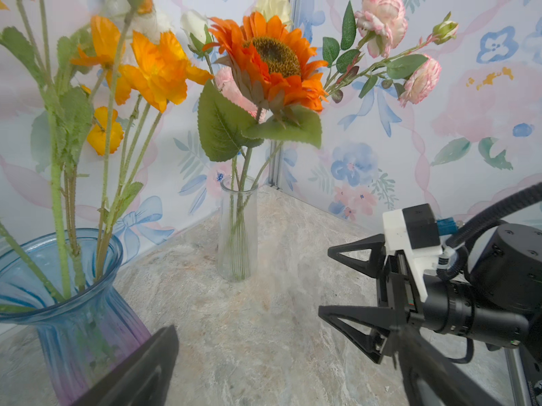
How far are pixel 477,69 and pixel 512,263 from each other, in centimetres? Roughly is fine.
approximately 47 centimetres
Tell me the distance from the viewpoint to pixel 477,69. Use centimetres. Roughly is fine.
approximately 46 centimetres
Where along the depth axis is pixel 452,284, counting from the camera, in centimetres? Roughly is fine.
approximately 23 centimetres
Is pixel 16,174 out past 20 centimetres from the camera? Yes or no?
yes
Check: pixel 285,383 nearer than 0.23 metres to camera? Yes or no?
no
